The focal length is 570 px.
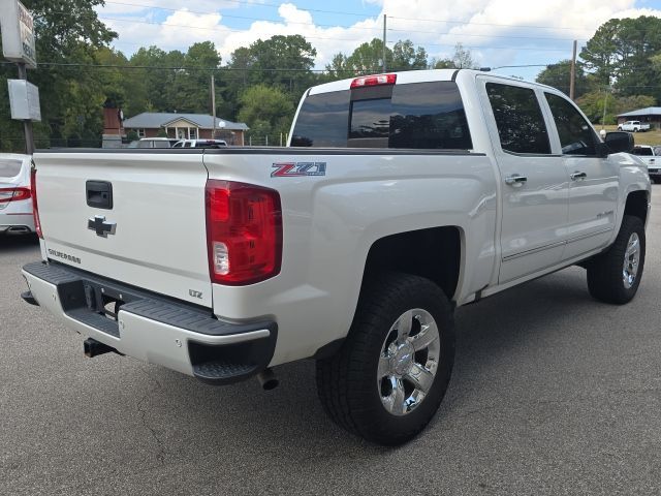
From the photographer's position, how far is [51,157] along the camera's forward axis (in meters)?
3.16

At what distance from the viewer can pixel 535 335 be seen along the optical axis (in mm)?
4762

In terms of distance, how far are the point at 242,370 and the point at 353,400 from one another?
2.15 ft

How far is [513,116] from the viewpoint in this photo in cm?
396

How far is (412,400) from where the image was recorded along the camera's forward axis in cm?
304

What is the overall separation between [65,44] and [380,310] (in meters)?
33.3

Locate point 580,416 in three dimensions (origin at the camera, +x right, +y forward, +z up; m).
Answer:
(1.45, 3.28, -0.98)

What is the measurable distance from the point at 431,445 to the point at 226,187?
1.78 meters

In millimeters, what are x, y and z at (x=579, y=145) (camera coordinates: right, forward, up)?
(2057, 4664, 848)

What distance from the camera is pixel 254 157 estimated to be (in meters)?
2.25

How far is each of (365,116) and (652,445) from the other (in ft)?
9.23

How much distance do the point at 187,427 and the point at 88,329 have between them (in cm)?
84

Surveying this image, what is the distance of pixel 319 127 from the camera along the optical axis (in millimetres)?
4676

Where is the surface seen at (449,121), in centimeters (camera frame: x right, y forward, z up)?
(79, 375, 84)

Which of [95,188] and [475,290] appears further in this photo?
[475,290]

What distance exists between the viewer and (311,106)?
4758 millimetres

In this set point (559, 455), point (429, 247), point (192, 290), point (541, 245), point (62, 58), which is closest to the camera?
point (192, 290)

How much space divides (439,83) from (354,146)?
2.69 feet

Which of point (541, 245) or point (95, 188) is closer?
point (95, 188)

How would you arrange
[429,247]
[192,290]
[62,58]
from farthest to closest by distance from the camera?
1. [62,58]
2. [429,247]
3. [192,290]

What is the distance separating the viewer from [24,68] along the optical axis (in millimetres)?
14398

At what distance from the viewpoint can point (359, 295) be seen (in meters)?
2.82

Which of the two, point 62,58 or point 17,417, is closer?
point 17,417
